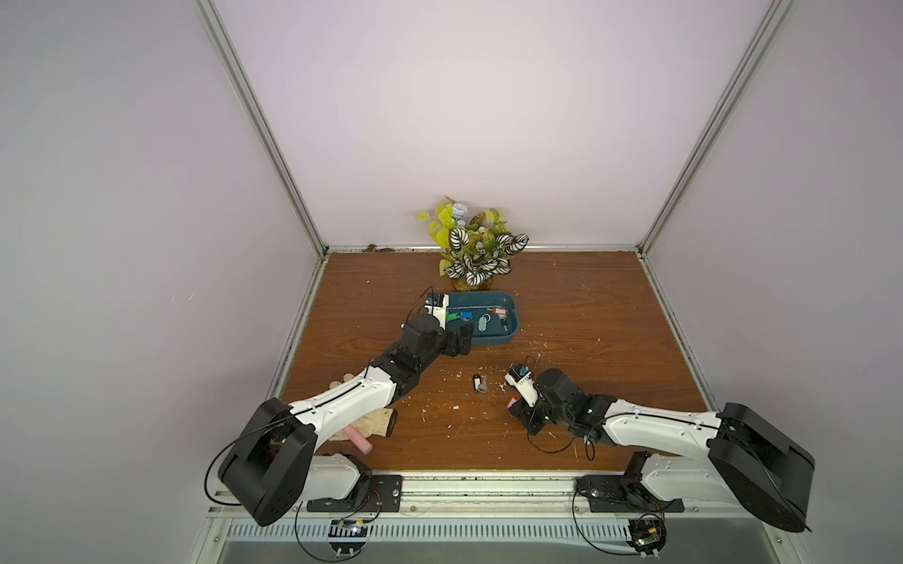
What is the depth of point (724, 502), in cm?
50.5
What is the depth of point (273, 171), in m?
0.988
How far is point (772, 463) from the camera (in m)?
0.445
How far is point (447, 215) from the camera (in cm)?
97.7
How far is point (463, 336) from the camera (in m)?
0.769
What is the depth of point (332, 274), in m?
1.198
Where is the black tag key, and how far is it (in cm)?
(479, 383), 91.3 cm
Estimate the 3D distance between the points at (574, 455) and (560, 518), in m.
0.133
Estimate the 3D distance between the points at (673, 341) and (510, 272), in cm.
54.3
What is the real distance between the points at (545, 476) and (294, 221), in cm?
104.8
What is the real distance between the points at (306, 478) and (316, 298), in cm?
73.5
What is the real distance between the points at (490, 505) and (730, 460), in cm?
50.0
